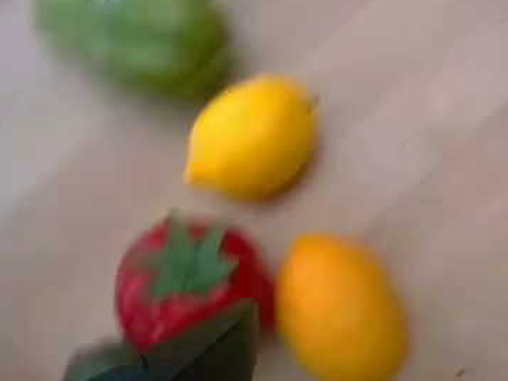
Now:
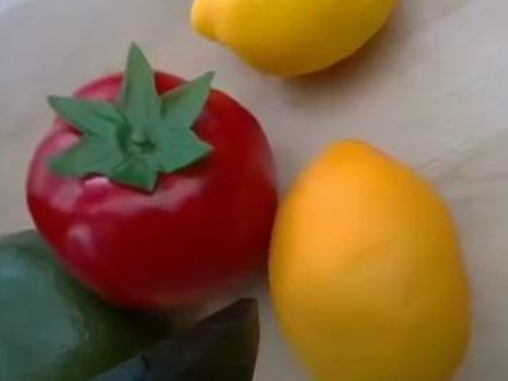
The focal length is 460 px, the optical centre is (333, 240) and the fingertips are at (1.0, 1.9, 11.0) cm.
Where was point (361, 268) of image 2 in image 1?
[336, 314]
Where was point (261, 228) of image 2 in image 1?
[265, 302]
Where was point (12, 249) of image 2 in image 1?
[101, 356]
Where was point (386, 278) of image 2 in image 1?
[352, 318]
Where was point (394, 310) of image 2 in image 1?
[361, 334]
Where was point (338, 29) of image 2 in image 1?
[285, 163]
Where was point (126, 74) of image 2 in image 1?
[169, 230]
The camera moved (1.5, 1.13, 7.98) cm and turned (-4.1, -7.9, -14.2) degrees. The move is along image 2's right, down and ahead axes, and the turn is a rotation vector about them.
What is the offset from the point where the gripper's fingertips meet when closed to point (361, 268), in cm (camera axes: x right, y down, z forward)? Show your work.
Match in image 1: (336, 314)
Lens distortion: small
With the camera's turn undone = (336, 314) rotated by (4.1, 7.9, 14.2) degrees = (385, 288)
Shift in x = 385 − 361 = 24 px
Pixels from centre = 385 − 333 = 52 px
Depth = (focal length × move right − pixels from centre × move ahead) ÷ shift = (460 × 1.5 − 52 × 7.98) ÷ 24 = (690 − 414.96) ÷ 24 = 275.04 ÷ 24 = 11.5 cm
Right of the camera = (x − centre x) × depth ÷ focal length = (361 − 333) × 11.5 ÷ 460 = 0.7 cm
Down from the camera = (y − centre y) × depth ÷ focal length = (268 − 240) × 11.5 ÷ 460 = 0.7 cm
From the fingertips = (right, down, depth) − fingertips = (0.7, 0.7, 11.5) − (1.0, 1.9, 11.0) = (-0.3, -1.2, 0.5) cm
If I closed now, would that point be between the fingertips? maybe
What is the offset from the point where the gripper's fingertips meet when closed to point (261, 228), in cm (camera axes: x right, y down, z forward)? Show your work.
Match in image 1: (265, 302)
Lens distortion: small
With the camera's turn undone = (265, 302) rotated by (4.1, 7.9, 14.2) degrees = (320, 258)
Shift in x = 320 − 261 = 59 px
Pixels from centre = 320 − 333 = -13 px
Depth = (focal length × move right − pixels from centre × move ahead) ÷ shift = (460 × 1.5 − (-13) × 7.98) ÷ 59 = (690 − (-103.74)) ÷ 59 = 793.74 ÷ 59 = 13.5 cm
Right of the camera = (x − centre x) × depth ÷ focal length = (261 − 333) × 13.5 ÷ 460 = -2.1 cm
Down from the camera = (y − centre y) × depth ÷ focal length = (228 − 240) × 13.5 ÷ 460 = -0.4 cm
From the fingertips = (right, down, depth) − fingertips = (-2.1, -0.4, 13.5) − (1.0, 1.9, 11.0) = (-3.1, -2.3, 2.5) cm
If I closed now, would that point be between the fingertips? no
